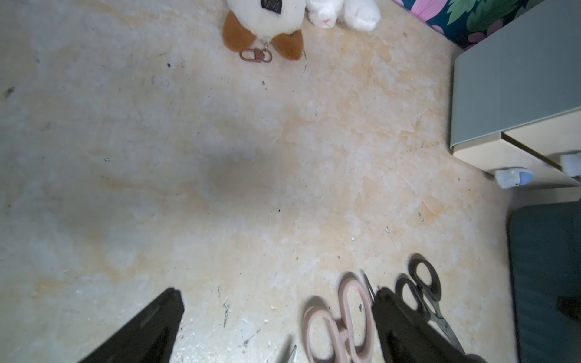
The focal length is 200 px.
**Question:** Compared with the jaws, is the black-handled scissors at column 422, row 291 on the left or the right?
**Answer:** From the hand's current position, the black-handled scissors at column 422, row 291 is to the right.

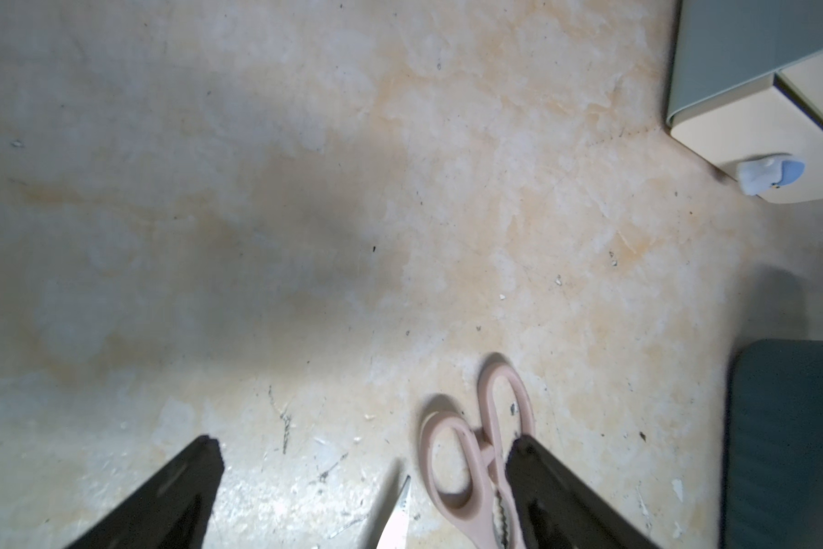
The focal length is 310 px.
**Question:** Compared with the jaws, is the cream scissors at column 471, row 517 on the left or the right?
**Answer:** From the hand's current position, the cream scissors at column 471, row 517 is to the right.

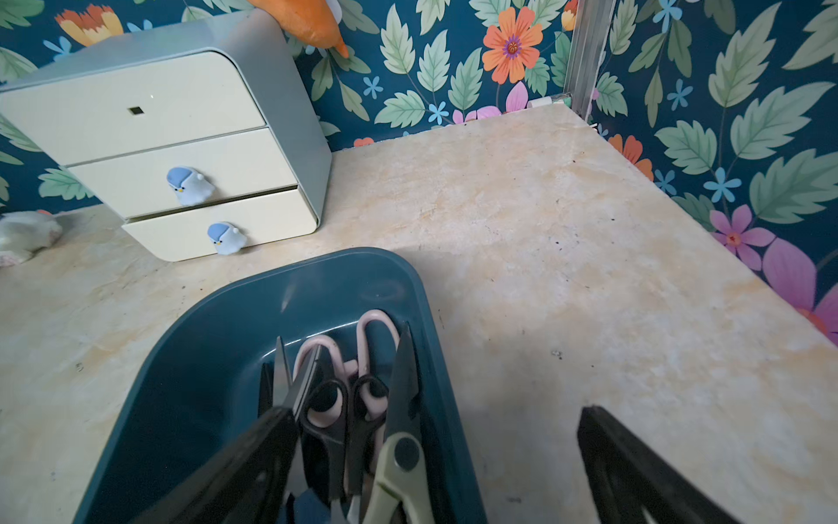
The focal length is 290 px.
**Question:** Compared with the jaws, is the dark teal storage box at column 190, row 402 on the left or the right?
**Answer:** From the hand's current position, the dark teal storage box at column 190, row 402 is to the left.

